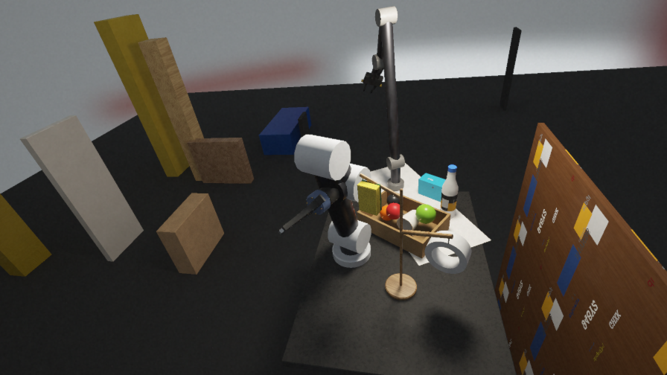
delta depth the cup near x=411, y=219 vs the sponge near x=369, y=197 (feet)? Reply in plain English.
The cup near x=411, y=219 is farther by 1.2 feet.
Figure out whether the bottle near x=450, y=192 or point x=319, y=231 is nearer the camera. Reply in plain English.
The bottle near x=450, y=192, I think.
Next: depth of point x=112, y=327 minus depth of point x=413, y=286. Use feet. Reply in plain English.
Around 3.2 feet deeper.
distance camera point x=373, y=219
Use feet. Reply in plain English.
Somewhere near 4.1 feet.
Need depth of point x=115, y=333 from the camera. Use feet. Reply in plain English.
Close to 6.5 feet.
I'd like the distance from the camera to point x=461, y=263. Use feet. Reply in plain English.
2.9 feet from the camera.
